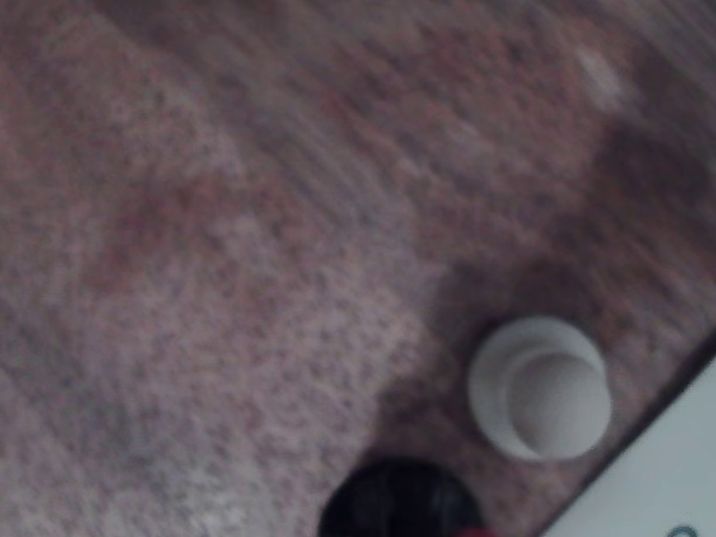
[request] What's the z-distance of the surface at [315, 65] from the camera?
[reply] From the look of it, the surface at [315, 65] is 138 mm from the camera.
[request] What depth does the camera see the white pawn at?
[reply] The white pawn appears at a camera distance of 127 mm.
